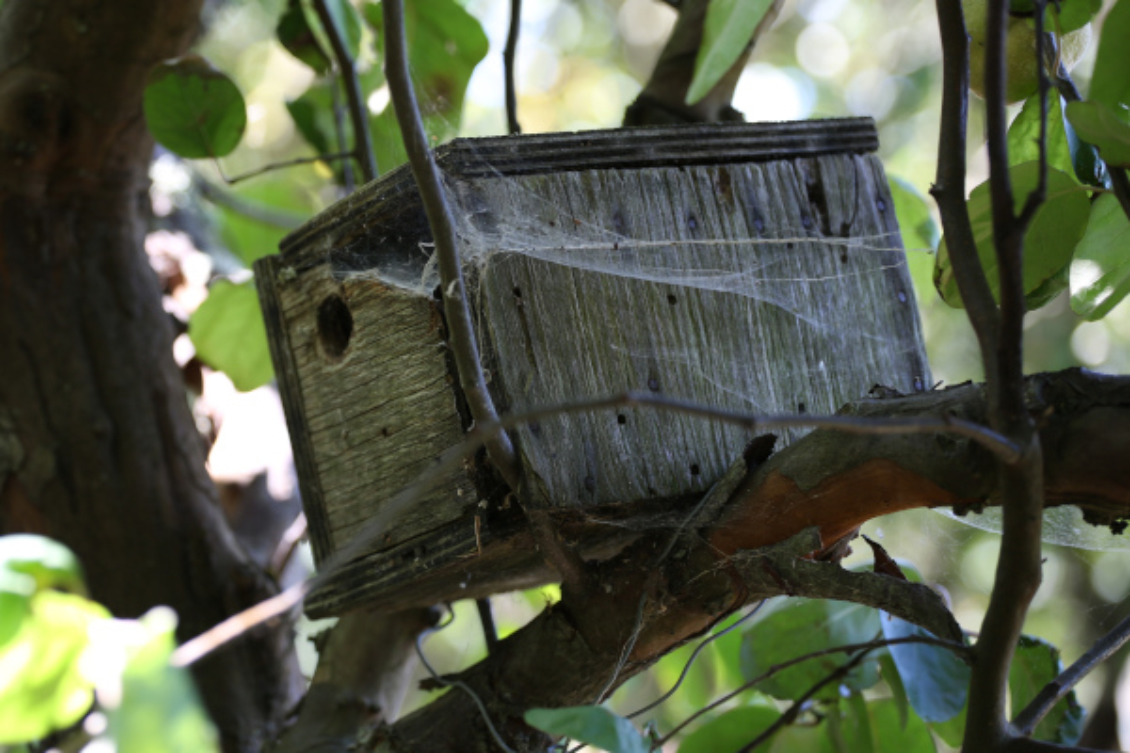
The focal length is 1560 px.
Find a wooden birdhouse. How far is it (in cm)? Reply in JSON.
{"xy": [579, 328], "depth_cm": 80.1}
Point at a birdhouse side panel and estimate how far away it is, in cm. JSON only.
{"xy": [686, 309], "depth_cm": 82.9}
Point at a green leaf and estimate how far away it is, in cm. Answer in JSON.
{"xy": [1038, 240], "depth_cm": 73.3}
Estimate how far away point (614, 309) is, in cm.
81.2
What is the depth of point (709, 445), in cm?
81.7
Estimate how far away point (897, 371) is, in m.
0.900
